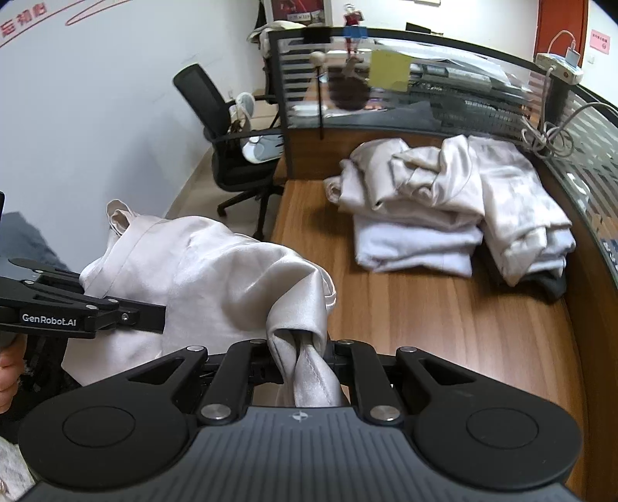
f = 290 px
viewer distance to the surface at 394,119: 49.5 centimetres
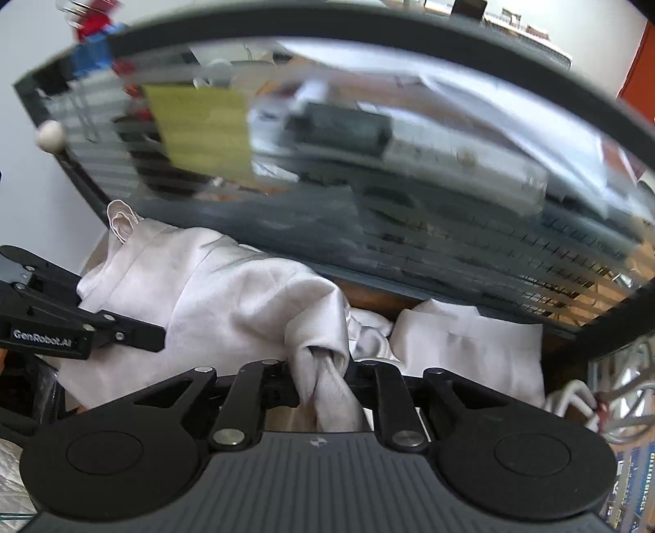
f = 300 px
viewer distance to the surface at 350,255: 23.7 centimetres
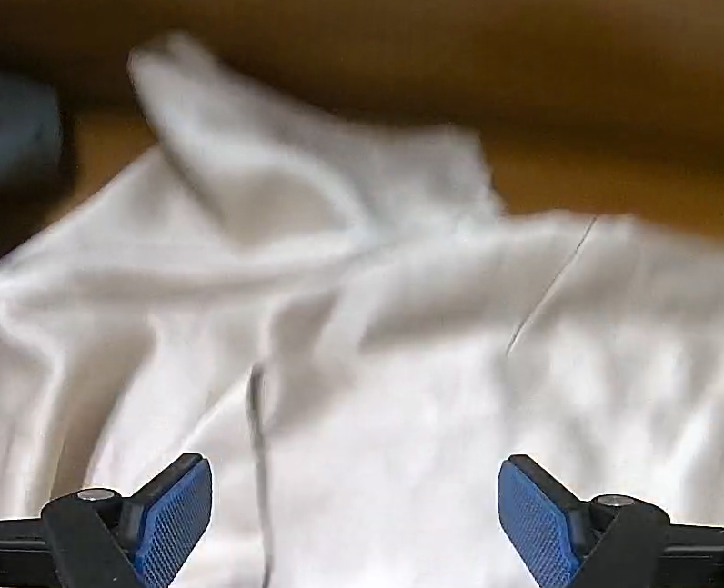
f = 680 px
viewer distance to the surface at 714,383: 20.9 centimetres
